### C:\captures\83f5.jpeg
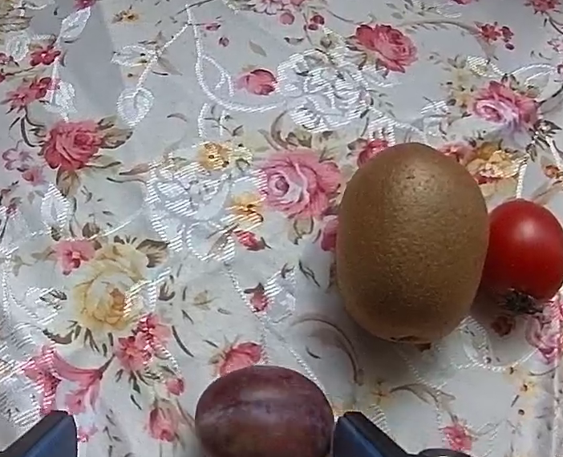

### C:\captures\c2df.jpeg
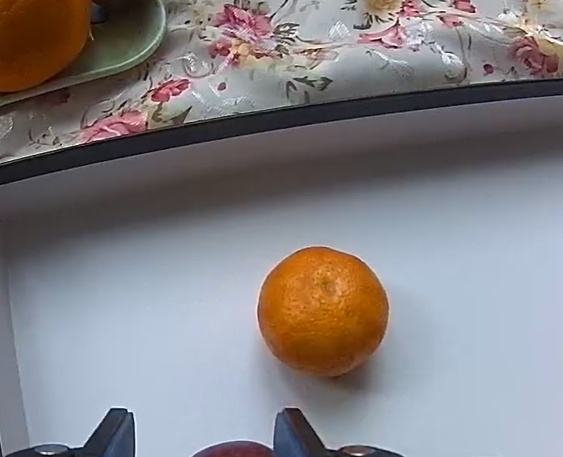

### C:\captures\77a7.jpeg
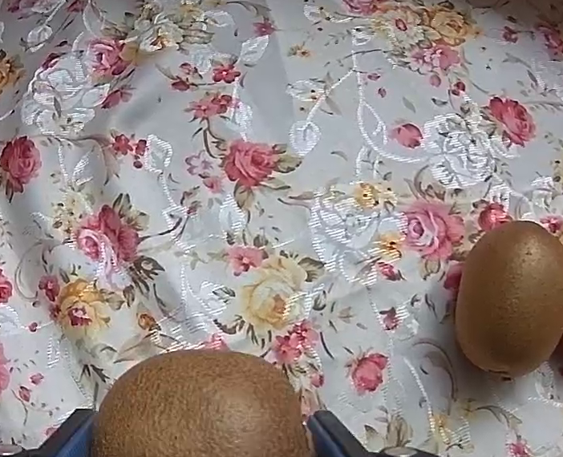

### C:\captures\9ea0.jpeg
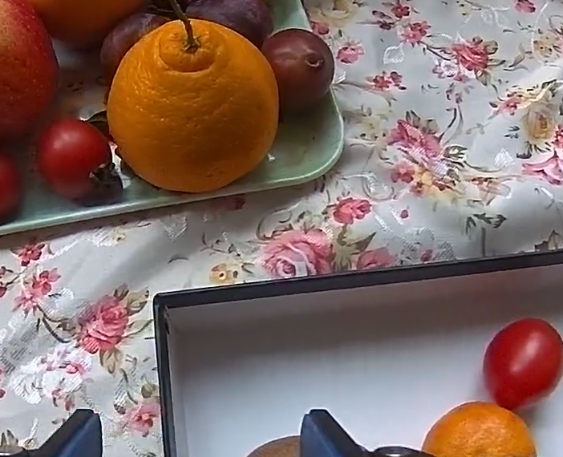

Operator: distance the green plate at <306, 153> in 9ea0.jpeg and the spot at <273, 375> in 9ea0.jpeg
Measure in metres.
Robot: ~0.098 metres
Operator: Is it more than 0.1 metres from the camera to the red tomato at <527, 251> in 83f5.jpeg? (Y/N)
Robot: Y
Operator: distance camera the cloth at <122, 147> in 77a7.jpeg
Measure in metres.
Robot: Its depth is about 0.249 metres.
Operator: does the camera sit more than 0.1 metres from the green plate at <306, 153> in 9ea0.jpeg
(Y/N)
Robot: Y
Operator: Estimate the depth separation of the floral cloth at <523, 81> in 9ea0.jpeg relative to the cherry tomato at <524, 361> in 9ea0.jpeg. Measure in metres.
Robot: By about 0.092 metres.
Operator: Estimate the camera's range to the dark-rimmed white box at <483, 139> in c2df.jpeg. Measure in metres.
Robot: Estimated at 0.248 metres.
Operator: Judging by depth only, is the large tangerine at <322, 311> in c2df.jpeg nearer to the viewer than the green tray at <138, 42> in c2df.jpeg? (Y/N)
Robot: Y
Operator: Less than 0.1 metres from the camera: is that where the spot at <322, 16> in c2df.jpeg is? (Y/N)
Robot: N
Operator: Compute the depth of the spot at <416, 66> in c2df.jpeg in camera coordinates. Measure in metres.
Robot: 0.250 metres, roughly.
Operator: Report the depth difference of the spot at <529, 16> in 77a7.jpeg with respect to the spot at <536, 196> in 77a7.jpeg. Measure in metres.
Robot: by 0.041 metres
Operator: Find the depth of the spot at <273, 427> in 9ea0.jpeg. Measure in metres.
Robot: Approximately 0.212 metres.
